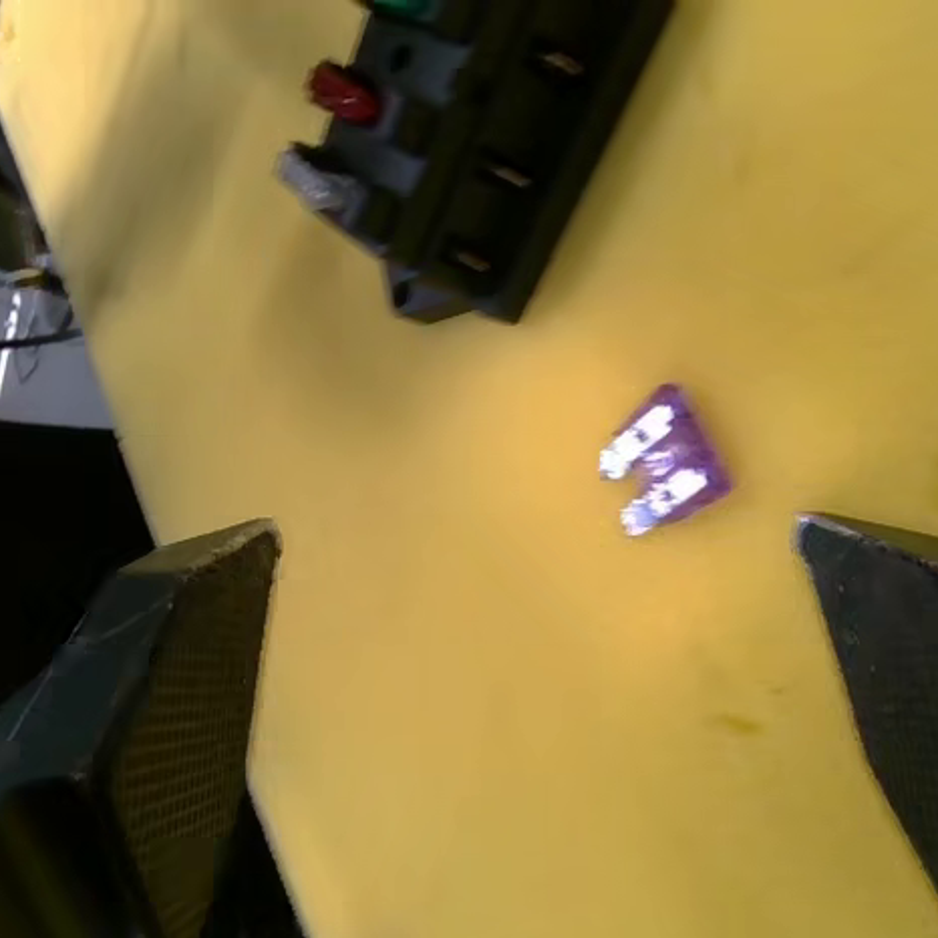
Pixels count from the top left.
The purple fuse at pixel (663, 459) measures 1.6 cm across.
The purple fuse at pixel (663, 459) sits 11.6 cm from the camera.
